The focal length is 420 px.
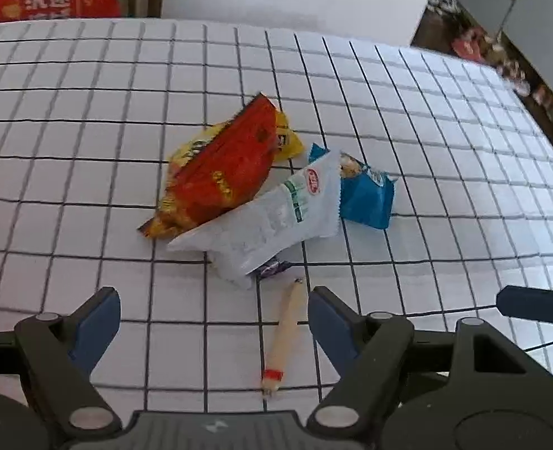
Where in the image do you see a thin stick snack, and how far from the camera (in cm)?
[284, 337], 28.0 cm

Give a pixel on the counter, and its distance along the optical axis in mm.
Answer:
(52, 135), 332 mm

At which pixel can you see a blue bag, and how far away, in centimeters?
[368, 197], 32.9 centimeters

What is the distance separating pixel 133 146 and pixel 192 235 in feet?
0.432

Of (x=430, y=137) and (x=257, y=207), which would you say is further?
(x=430, y=137)

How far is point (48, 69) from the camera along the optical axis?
0.378m

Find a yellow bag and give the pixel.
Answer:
(284, 138)

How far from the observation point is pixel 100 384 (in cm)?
23.7

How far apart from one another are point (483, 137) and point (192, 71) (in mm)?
355

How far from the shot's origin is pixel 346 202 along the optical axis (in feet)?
1.104

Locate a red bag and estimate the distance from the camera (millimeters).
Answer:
(225, 169), 256 millimeters

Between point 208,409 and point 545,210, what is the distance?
0.423 meters

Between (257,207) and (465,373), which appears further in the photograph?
(257,207)

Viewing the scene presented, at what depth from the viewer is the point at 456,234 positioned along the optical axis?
37.1 centimetres

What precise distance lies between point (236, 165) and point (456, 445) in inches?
9.04

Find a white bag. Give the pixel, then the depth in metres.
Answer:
(275,219), 0.274 metres

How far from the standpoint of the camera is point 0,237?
10.66 inches

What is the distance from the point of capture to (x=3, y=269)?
258mm

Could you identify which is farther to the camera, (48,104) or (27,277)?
(48,104)

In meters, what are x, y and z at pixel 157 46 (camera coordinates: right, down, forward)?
(-0.130, -0.202, 0.429)

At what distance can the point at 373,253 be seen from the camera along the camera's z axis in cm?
33.9

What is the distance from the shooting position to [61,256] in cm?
27.6

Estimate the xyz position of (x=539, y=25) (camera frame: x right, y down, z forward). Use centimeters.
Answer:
(153.6, -105.7, 182.1)
